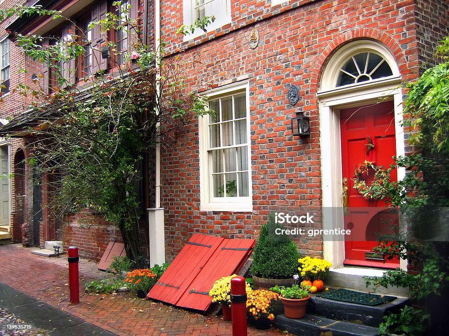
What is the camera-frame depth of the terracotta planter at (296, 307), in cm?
507.0
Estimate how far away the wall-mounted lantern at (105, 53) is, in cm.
900.8
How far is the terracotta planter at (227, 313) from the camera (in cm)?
555.5
